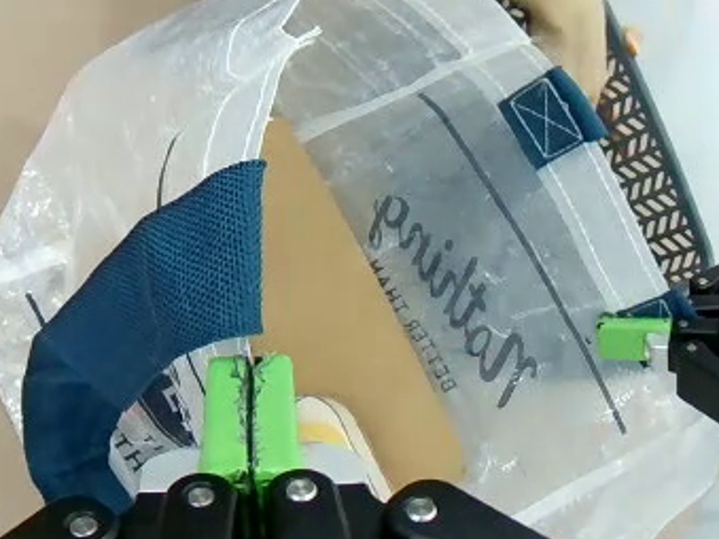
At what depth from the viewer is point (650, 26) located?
1.341 m

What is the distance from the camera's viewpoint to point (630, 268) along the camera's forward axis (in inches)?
12.01

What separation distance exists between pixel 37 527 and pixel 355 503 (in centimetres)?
4.8

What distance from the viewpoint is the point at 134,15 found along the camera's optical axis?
0.475 meters

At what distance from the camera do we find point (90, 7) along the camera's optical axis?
45.4 centimetres

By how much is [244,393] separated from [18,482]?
0.905ft

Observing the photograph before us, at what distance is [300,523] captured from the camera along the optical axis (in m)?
0.104

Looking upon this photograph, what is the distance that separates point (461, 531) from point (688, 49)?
4.605 feet

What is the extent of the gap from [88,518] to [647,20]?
1459mm

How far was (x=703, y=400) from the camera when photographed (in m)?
0.301

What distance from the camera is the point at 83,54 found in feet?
1.453

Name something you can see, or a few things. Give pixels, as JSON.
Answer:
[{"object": "navy strap handle", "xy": [153, 296]}]

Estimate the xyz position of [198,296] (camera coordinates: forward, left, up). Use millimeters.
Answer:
(139, 30, -5)

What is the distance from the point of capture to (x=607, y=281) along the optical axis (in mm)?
309

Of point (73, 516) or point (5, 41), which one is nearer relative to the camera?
point (73, 516)

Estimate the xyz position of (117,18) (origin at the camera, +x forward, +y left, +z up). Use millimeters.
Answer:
(466, 158, 165)
